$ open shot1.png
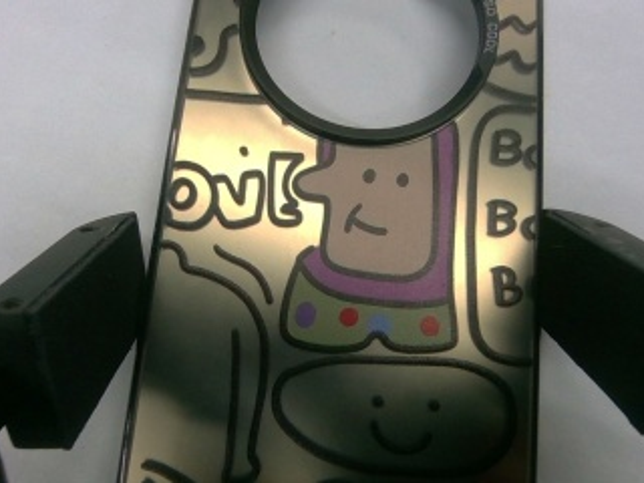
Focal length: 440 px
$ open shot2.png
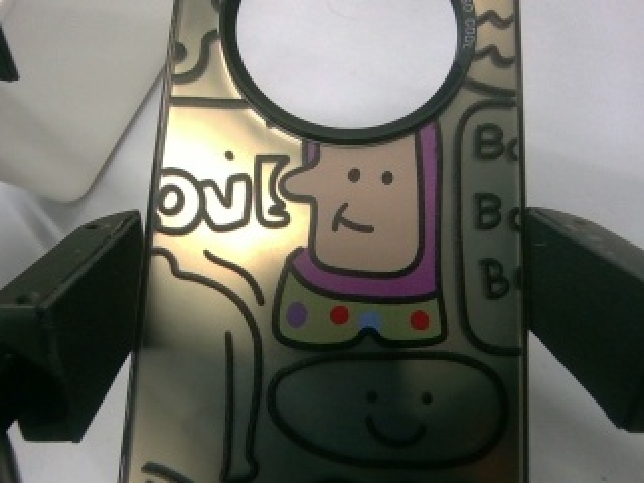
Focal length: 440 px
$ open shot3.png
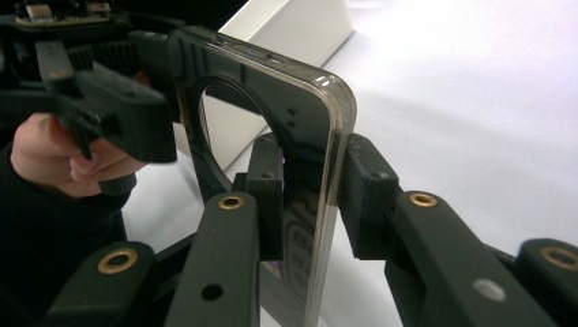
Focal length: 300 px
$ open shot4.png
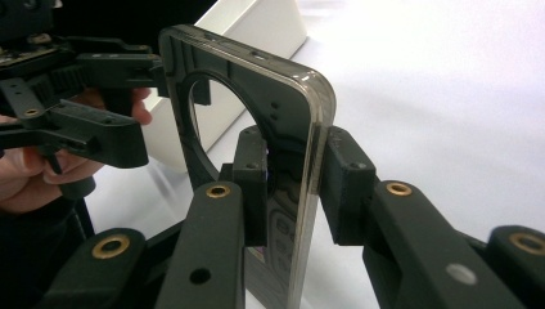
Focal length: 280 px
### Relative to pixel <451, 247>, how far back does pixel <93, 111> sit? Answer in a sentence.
The depth gap between pixel <451, 247> and the farther pixel <93, 111> is 6.5 cm.

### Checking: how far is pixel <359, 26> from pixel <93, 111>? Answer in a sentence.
Pixel <359, 26> and pixel <93, 111> are 33.7 cm apart.

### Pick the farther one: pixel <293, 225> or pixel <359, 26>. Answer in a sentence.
Of pixel <293, 225> and pixel <359, 26>, the more remote from the camera is pixel <359, 26>.

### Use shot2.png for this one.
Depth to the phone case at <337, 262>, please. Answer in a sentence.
The photo places the phone case at <337, 262> at a depth of 8.0 cm.

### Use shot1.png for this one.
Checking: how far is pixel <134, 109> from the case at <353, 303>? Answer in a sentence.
Pixel <134, 109> and the case at <353, 303> sit about 7.0 cm from each other.

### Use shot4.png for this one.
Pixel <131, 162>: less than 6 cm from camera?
No.

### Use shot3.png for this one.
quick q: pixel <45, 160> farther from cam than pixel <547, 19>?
No.

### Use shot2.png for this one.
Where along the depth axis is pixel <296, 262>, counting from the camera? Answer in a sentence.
The estimated depth of pixel <296, 262> from the camera is 8.0 cm.

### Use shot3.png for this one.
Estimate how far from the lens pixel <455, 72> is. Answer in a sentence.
Pixel <455, 72> lies at roughly 26.2 cm from the camera.

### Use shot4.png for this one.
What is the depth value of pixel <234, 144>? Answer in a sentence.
Relative to the camera, pixel <234, 144> sits at a depth of 34.5 cm.

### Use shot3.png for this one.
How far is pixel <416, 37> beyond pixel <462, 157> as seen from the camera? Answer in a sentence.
The distance from the camera to pixel <416, 37> exceeds that to pixel <462, 157> by 10.5 cm.

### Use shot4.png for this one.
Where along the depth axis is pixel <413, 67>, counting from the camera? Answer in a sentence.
The z-distance from the camera to pixel <413, 67> is 27.2 cm.

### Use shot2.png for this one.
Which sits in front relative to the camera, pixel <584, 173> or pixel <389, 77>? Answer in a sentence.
In the depth comparison of pixel <584, 173> and pixel <389, 77>, the closer one is pixel <584, 173>.

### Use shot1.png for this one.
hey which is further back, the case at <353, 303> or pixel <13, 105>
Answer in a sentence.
Comparing pixel <13, 105> and the case at <353, 303>, the more distant object is pixel <13, 105>.

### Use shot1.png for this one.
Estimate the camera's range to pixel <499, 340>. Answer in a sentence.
The estimated depth of pixel <499, 340> from the camera is 7.9 cm.

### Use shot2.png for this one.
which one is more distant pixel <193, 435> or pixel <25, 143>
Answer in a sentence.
Measured from the camera, the farther of pixel <193, 435> and pixel <25, 143> is pixel <25, 143>.

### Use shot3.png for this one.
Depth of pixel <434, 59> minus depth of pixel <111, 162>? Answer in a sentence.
Measured from the camera, pixel <434, 59> sits behind pixel <111, 162> by 9.3 cm.

